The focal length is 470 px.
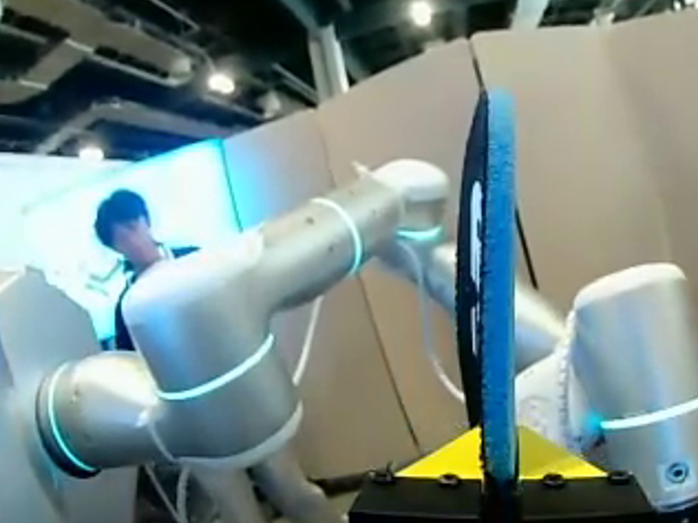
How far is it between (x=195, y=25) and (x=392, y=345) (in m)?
4.273

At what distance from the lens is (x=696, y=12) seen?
1.327 metres

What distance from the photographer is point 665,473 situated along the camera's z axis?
245 mm

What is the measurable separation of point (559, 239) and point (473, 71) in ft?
2.366

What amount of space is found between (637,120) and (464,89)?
735 mm

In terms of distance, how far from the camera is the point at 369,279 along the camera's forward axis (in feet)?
6.902

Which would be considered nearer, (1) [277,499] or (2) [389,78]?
(1) [277,499]

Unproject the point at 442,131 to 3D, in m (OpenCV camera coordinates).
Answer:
(0.343, -0.500, 1.707)

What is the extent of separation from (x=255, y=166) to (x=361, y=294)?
77.4cm

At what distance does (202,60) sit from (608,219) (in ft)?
16.575

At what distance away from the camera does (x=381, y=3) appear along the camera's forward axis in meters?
5.214

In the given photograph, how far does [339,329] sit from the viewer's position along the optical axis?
86.06 inches

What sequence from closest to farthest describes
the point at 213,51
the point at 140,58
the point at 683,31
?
the point at 683,31, the point at 140,58, the point at 213,51

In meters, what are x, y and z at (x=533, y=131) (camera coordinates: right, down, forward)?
(0.664, -0.492, 1.579)

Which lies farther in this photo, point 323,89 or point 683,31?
point 323,89

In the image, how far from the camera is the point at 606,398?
28.7 cm

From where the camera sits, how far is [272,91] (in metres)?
6.059

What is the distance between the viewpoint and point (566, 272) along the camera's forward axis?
162.4 centimetres

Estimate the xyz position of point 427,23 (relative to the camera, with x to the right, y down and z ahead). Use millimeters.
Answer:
(838, -3104, 5463)

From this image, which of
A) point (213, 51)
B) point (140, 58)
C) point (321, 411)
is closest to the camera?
point (321, 411)

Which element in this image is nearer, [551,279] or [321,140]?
[551,279]

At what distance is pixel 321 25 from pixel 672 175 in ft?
15.687

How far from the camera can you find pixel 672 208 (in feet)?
5.135
